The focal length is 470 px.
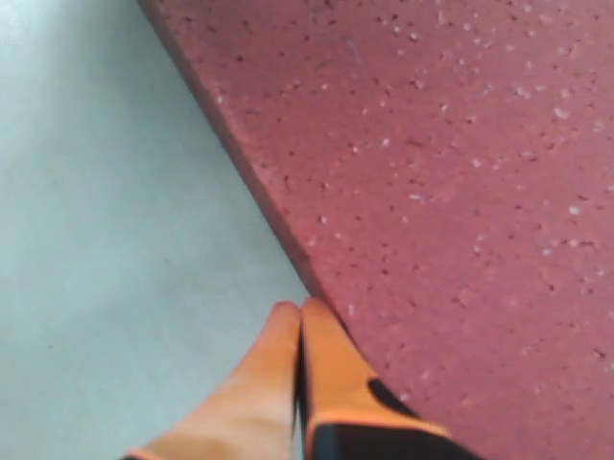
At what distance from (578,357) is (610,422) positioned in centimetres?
1.6

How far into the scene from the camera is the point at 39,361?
0.143 meters

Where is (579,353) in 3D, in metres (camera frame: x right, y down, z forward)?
(0.063, 0.033, 0.110)

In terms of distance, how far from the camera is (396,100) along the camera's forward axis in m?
0.114

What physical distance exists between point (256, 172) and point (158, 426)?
0.087 metres

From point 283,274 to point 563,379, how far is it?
3.20 inches

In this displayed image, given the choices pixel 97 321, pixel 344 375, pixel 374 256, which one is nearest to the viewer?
pixel 344 375

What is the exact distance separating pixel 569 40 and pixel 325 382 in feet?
0.341

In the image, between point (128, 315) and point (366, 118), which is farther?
point (128, 315)

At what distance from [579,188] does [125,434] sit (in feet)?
0.465

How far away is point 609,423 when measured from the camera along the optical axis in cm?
10.8

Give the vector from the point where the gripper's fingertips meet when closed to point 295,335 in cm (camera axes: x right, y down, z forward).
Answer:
(-0.1, -0.7, -2.5)

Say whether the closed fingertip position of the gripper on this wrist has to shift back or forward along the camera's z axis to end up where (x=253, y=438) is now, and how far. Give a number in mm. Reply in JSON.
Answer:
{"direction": "back", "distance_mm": 57}

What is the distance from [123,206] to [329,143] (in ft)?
0.256

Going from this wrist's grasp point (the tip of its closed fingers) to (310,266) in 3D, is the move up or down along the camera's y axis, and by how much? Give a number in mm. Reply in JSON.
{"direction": "up", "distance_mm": 19}

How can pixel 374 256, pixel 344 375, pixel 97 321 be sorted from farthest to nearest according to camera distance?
pixel 97 321, pixel 374 256, pixel 344 375

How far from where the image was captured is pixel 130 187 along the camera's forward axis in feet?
0.505

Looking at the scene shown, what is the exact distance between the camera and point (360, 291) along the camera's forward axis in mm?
108

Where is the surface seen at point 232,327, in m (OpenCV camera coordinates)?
(-0.023, 0.037, 0.149)

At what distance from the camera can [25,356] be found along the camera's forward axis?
143 mm

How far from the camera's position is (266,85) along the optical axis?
0.112 meters

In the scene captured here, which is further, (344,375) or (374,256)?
(374,256)

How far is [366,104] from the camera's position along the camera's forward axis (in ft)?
0.371

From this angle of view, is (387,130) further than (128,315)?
No

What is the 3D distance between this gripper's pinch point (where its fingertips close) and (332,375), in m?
0.039

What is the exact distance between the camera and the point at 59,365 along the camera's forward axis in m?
0.143

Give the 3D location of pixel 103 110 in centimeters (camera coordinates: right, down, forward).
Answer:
(-6.7, -3.3, 15.7)
